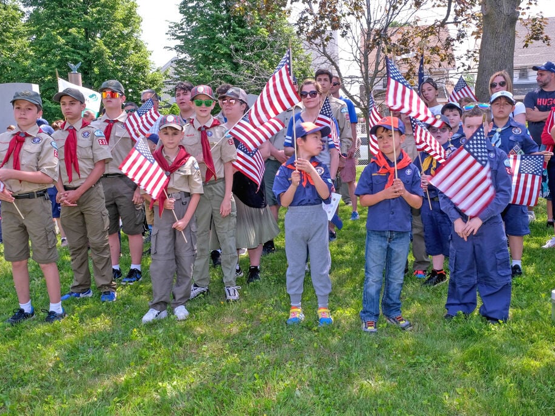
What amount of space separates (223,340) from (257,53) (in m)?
23.0

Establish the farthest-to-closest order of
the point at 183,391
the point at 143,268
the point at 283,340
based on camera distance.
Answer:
the point at 143,268, the point at 283,340, the point at 183,391

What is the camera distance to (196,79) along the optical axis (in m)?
27.5

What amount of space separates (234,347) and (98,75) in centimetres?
2875

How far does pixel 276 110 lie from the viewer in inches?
189

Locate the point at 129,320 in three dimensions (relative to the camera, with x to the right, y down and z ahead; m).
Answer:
(-1.58, 1.20, 4.93)

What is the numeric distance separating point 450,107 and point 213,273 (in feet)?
12.6

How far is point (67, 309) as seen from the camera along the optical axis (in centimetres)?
540

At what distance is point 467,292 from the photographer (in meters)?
4.56

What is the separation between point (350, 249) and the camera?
7329 millimetres

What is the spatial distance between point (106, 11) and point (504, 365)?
108ft

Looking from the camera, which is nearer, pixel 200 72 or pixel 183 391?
pixel 183 391

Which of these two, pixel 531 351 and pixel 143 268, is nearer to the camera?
pixel 531 351

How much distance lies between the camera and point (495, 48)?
8.60 meters

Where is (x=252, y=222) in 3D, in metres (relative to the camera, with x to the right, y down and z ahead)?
(-0.33, 0.19, 6.02)

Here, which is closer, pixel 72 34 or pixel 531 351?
pixel 531 351

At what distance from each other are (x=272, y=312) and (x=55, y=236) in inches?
99.3

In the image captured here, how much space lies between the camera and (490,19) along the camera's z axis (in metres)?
8.61

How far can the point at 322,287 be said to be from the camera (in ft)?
15.2

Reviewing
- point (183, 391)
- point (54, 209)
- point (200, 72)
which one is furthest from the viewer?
point (200, 72)

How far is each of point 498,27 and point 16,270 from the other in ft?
28.6

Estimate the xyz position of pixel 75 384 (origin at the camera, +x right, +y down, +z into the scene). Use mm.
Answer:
(-1641, 1428, 3746)

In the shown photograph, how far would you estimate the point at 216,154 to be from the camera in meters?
5.43
